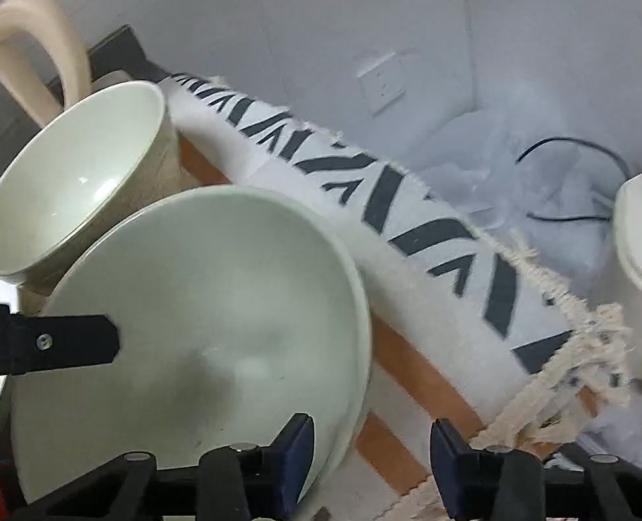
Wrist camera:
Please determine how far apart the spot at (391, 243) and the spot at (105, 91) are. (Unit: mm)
228 millimeters.
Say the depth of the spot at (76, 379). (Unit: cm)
19.5 centimeters.
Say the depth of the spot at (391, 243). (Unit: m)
0.246 meters.
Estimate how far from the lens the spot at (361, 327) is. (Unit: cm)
14.4 centimeters.
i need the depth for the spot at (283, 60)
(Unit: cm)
66.5 centimeters.
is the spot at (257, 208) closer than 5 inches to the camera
Nope.
